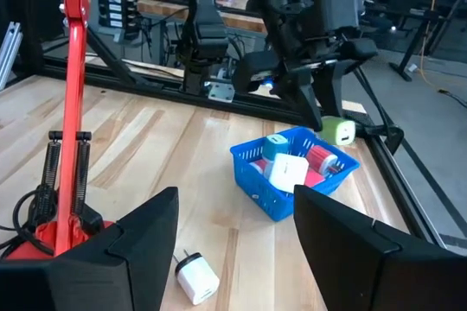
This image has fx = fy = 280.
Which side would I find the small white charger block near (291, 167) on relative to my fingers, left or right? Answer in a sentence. Relative to the end effector, the small white charger block near (291, 167) falls on the right.
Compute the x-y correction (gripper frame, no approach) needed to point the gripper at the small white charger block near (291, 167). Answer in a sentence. Aligning the claw with the small white charger block near (291, 167) in the tool frame takes 8.1 centimeters to the right and 8.1 centimeters down.
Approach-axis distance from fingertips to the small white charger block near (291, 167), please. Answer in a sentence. Along where the gripper points, the separation between its tips and the small white charger block near (291, 167) is 22.2 centimeters.
